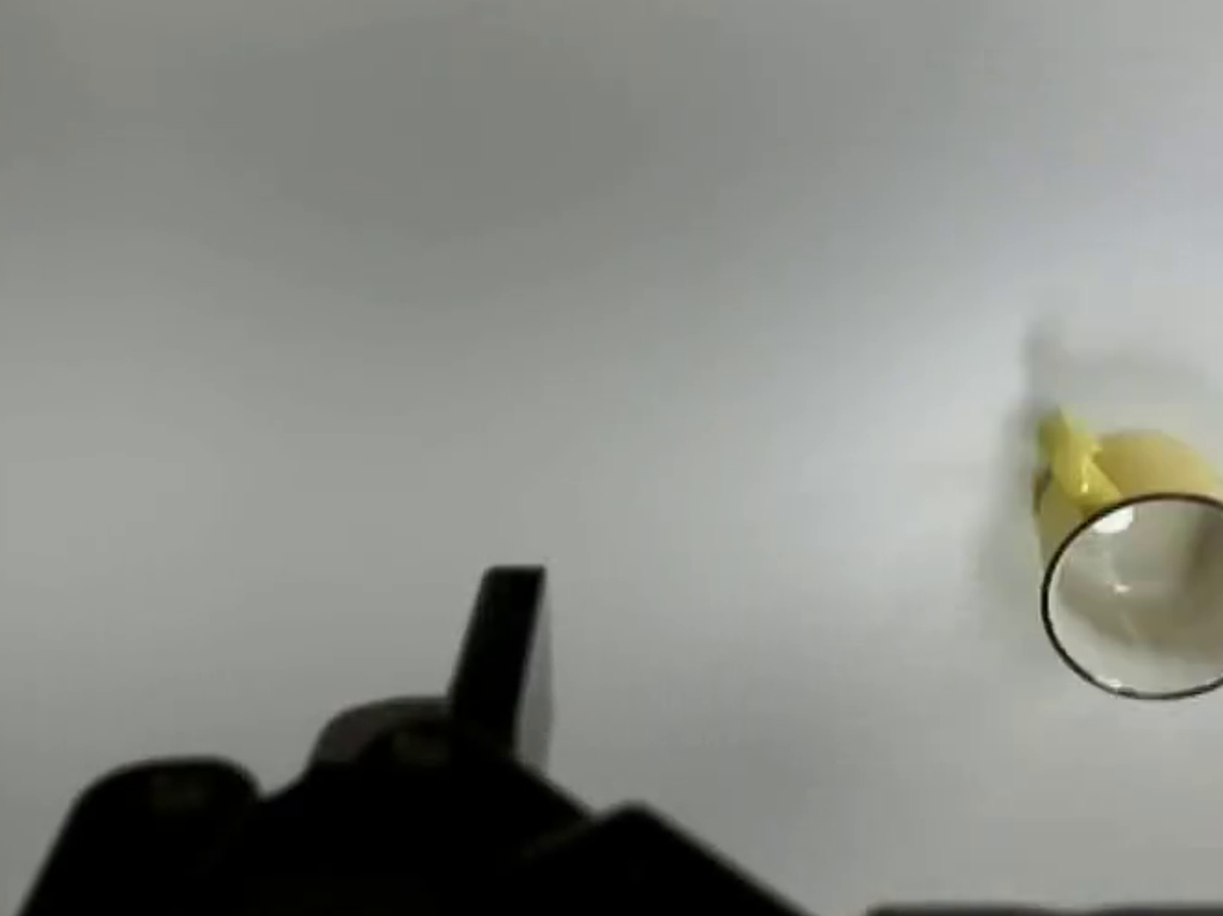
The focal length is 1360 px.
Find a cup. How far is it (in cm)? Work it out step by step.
Pixel: (1164, 565)
Endpoints: (1150, 698), (1165, 434)
Apparent size = √((1165 - 1150)² + (698 - 434)²) = 264 px
Physical size ≈ 11.1 cm
Depth = focal length × physical size / apparent size = 1360 × 11.1 / 264 = 57.2 cm
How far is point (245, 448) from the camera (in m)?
0.68
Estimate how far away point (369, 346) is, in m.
0.64
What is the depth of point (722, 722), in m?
0.70
